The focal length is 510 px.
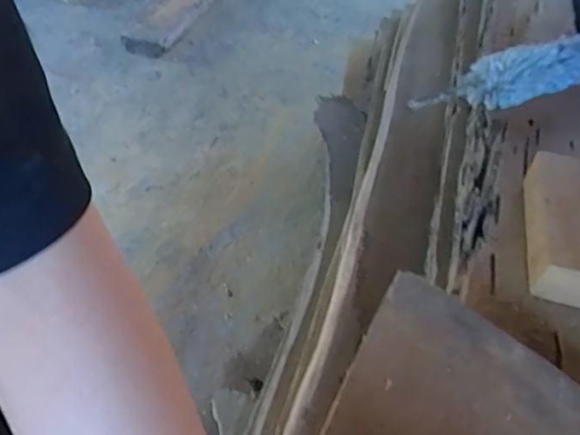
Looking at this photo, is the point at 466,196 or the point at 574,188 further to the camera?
the point at 466,196

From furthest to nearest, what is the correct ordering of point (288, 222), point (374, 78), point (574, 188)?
point (288, 222) > point (374, 78) > point (574, 188)

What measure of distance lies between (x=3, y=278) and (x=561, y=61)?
27.73 inches

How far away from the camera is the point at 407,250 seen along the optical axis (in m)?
0.607

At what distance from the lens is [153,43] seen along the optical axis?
212.7 centimetres

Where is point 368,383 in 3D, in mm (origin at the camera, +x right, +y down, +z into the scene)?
(53, 112, 346)

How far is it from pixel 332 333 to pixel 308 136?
119.8 cm

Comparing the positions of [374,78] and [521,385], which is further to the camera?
[374,78]

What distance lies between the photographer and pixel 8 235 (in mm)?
147

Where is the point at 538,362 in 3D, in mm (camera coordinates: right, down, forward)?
(176, 102, 366)

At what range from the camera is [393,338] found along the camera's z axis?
14.60 inches

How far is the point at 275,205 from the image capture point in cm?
159.8

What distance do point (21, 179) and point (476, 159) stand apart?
0.559 metres

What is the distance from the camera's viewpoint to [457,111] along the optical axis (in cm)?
76.7

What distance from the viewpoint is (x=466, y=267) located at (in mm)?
469

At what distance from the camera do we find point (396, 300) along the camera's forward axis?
39.2 centimetres

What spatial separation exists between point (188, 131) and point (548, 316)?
153.7 centimetres

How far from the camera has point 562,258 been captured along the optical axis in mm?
441

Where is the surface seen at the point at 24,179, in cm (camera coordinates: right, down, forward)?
(-7.8, -1.1, 14.7)

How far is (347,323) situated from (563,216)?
0.235 m

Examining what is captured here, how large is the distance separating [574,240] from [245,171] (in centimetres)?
130.6

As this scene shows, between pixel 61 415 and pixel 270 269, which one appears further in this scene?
pixel 270 269

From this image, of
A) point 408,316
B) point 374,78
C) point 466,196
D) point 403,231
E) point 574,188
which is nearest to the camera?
point 408,316
